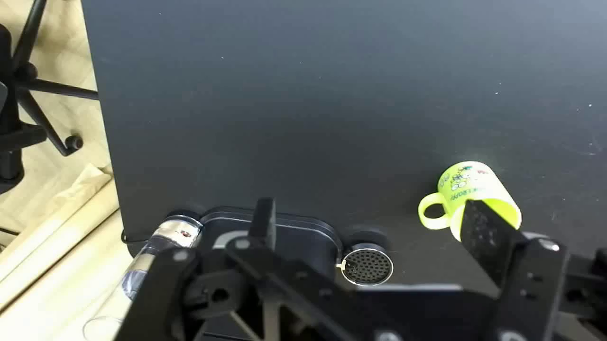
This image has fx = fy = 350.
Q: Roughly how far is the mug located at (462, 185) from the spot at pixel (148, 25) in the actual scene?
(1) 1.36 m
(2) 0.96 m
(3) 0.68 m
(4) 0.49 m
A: (4)
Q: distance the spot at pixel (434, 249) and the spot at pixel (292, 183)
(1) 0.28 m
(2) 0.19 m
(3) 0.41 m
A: (1)
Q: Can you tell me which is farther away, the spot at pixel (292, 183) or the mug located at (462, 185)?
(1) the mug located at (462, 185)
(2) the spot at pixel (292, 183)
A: (2)
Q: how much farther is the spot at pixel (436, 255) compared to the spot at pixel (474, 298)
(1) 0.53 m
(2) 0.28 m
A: (1)
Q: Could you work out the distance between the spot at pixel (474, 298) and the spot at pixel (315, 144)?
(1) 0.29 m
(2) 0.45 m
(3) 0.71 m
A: (2)
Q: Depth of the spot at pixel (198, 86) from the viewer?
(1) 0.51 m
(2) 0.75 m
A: (1)
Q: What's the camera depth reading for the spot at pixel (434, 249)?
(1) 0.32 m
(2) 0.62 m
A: (2)
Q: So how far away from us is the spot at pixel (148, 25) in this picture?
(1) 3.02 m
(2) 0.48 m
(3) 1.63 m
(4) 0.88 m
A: (2)
